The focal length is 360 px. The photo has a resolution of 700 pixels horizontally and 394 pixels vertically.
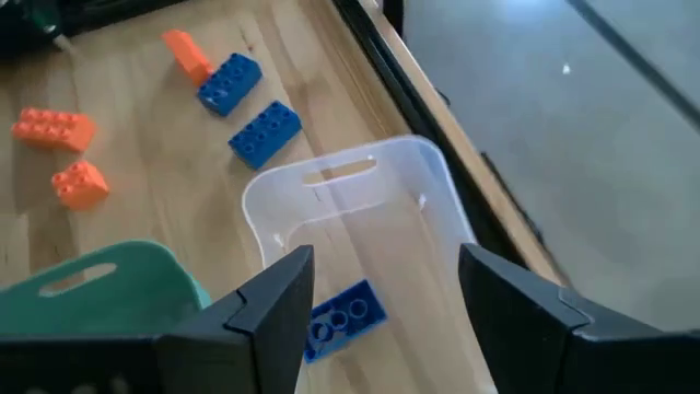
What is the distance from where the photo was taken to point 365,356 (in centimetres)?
27.0

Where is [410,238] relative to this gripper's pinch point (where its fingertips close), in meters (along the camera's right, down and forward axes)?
(0.036, 0.015, 0.195)

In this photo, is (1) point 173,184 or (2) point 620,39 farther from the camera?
(2) point 620,39

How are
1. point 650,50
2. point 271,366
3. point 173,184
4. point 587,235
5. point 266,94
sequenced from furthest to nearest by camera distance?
point 650,50, point 587,235, point 266,94, point 173,184, point 271,366

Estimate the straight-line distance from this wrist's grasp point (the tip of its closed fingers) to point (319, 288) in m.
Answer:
0.195

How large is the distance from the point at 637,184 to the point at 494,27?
0.871 metres

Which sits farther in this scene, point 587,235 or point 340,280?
point 587,235

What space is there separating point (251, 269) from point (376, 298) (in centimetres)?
11.1

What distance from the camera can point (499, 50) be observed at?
152.1cm

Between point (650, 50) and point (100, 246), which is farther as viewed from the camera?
point (650, 50)

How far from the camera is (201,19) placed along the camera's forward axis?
0.425 m

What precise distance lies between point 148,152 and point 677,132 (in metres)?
1.724

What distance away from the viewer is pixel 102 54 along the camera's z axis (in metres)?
0.408

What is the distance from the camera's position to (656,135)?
131.8 cm

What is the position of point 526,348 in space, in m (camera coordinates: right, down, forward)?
(0.034, 0.030, 0.071)

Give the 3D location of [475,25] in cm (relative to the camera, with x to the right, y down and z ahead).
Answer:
(53.5, -77.6, 158.5)

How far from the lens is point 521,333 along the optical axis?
0.237 feet

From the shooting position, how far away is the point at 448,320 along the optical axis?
0.278 m

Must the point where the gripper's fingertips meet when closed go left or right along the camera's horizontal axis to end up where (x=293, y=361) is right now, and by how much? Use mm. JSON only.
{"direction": "left", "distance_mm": 25}

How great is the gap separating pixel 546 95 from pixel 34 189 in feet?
5.149

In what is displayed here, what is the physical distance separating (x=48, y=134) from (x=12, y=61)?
6.00 inches

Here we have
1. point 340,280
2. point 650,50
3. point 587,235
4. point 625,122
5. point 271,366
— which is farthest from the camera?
point 650,50

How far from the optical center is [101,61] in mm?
403

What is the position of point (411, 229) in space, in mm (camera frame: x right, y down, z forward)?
(48, 27, 307)

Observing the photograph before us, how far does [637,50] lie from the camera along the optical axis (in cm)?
149.0

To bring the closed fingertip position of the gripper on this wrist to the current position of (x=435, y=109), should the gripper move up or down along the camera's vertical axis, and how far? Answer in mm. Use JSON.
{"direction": "up", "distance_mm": 104}

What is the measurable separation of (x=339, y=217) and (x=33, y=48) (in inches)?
16.33
